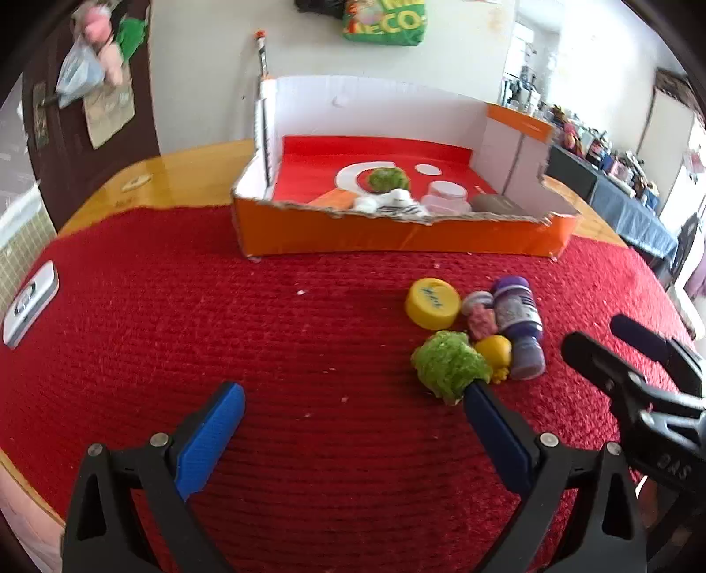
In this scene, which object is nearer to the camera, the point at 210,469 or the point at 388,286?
the point at 210,469

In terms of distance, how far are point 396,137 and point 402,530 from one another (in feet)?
1.21

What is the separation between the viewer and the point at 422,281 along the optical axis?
148mm

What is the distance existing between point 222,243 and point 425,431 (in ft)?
0.57

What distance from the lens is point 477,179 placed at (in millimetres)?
297

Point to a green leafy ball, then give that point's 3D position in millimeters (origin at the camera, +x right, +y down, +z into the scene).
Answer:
(387, 178), at (30, -112, 217)

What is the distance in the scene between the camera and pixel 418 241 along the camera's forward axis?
0.555ft

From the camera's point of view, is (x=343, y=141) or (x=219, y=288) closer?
(x=219, y=288)

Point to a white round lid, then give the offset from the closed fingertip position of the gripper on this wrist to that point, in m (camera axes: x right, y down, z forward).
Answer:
(448, 191), offset (0.091, -0.145, 0.101)

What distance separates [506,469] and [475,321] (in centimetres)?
8.4

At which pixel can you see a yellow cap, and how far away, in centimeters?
(433, 303), 13.8 centimeters

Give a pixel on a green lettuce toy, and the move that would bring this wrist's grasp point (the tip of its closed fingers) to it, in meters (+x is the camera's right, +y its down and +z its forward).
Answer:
[449, 364], offset (0.039, -0.011, -0.028)

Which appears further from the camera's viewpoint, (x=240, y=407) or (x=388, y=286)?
(x=388, y=286)

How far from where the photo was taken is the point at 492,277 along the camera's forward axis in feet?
0.57

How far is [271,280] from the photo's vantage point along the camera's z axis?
156mm

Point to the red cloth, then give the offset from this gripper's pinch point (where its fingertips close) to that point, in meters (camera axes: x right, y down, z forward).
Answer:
[220, 308], offset (-0.075, -0.033, 0.009)

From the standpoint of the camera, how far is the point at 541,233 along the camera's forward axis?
0.17m

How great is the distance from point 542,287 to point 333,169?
23.6 centimetres

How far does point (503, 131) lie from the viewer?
0.24 m

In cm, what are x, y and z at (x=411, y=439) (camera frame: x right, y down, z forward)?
(2.5, 5.7, 10.4)

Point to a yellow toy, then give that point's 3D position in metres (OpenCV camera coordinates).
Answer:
(496,352), at (0.068, 0.022, 0.116)

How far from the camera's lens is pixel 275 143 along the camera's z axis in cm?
25.5

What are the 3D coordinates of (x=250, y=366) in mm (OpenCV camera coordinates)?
(-49, 29, 120)
